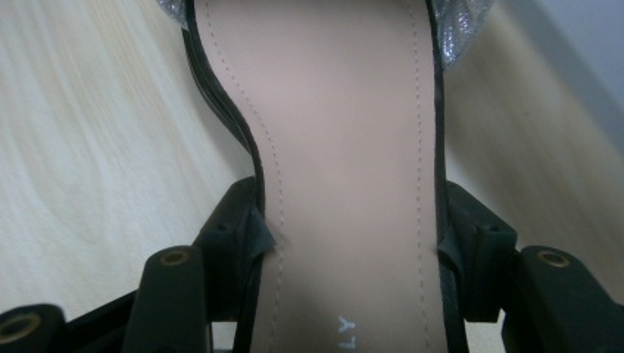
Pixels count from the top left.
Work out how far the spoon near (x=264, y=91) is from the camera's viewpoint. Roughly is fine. Spoon not found
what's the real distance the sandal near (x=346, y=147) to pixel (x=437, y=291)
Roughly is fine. 43 mm
